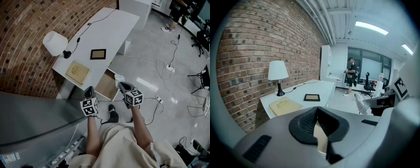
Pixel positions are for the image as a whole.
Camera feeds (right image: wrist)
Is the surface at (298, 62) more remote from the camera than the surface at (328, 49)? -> No
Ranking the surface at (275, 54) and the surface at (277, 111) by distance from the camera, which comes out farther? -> The surface at (275, 54)
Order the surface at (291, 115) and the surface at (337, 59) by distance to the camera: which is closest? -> The surface at (291, 115)
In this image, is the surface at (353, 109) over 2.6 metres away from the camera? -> No
